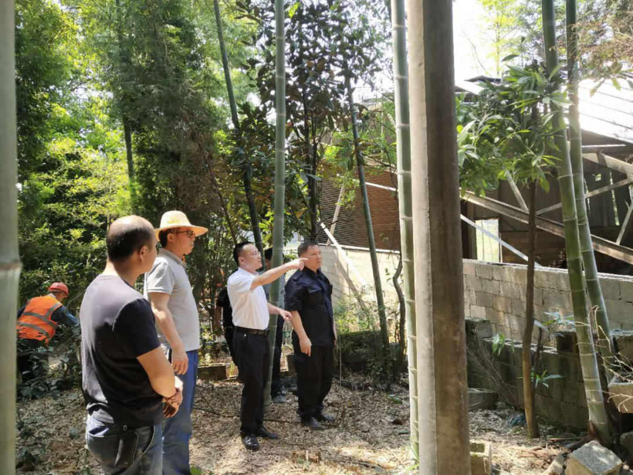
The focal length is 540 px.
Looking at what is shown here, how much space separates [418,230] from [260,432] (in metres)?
3.06

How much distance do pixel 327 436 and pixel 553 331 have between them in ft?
7.82

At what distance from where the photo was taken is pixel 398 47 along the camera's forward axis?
2744 millimetres

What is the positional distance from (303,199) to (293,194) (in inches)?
11.6

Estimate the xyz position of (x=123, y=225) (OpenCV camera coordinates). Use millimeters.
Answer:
(-722, -45, 2020)

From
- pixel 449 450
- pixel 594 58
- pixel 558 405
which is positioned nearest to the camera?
pixel 449 450

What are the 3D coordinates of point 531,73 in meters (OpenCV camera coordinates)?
(1.35, -1.03, 3.37)

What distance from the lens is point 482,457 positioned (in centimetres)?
339

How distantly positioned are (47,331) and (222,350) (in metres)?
2.20

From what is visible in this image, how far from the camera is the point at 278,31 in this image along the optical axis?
4.27 m

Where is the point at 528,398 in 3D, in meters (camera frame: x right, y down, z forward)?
(1.61, 1.22, 4.07)

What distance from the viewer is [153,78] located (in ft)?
18.8

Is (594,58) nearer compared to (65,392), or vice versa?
(594,58)

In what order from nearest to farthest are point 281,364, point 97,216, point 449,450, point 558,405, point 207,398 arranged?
point 449,450
point 558,405
point 207,398
point 281,364
point 97,216

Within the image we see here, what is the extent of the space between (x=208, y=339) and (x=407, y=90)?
5094mm

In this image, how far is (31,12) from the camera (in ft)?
19.0

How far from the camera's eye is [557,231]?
7570 millimetres

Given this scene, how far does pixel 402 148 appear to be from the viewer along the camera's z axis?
266cm

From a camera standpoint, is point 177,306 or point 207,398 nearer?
point 177,306

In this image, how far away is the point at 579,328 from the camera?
11.8 feet

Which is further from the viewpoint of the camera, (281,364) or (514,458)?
(281,364)

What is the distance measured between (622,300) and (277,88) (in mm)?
3628

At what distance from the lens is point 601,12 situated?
17.1ft
